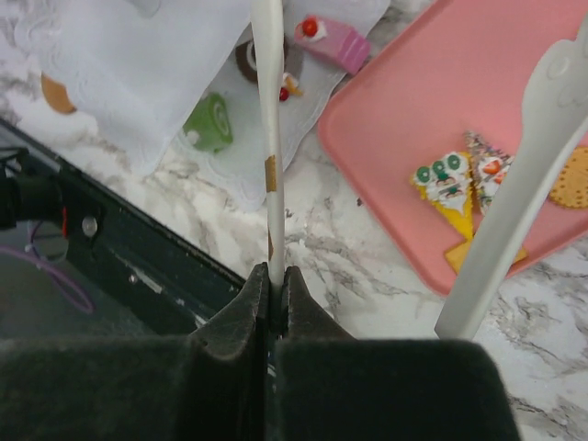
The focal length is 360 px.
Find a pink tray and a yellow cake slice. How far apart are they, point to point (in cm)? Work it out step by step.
Pink tray: at (452, 77), depth: about 30.5 cm
Yellow cake slice: at (444, 181), depth: about 28.0 cm
Gap across the image: about 9.3 cm
Depth gap = 30.5 - 28.0 = 2.5 cm
Total distance = sqrt(gap across the image^2 + depth gap^2) = sqrt(9.3^2 + 2.5^2) = 9.6 cm
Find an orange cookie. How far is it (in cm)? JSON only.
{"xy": [568, 193], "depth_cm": 27.2}
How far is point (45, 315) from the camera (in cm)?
57.6
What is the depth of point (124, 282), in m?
0.49
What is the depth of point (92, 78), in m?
0.29
